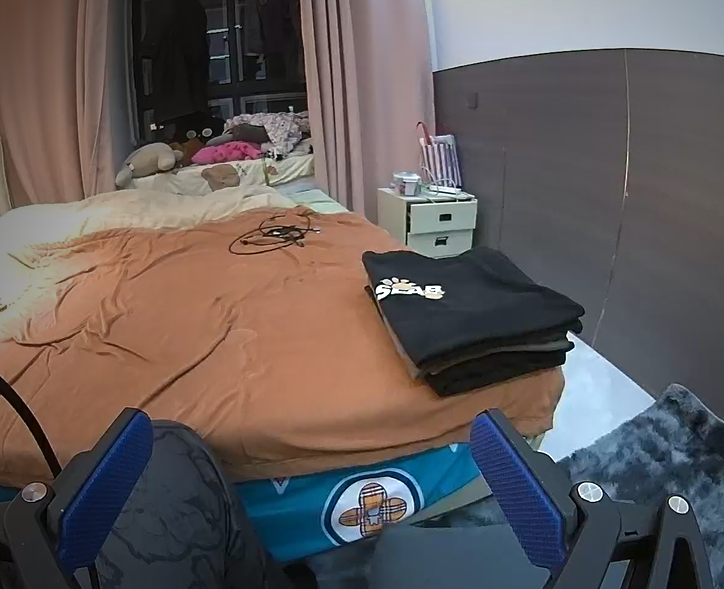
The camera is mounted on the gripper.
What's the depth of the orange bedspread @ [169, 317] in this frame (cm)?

69.7 cm

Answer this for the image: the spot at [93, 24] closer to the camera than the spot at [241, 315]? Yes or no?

no

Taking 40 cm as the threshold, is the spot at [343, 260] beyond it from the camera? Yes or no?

yes

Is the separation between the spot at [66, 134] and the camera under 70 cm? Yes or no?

no

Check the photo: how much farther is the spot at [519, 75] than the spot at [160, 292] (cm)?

89.0 cm

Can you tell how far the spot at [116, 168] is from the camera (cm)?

175.0 cm

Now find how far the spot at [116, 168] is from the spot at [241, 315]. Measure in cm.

172.7 cm

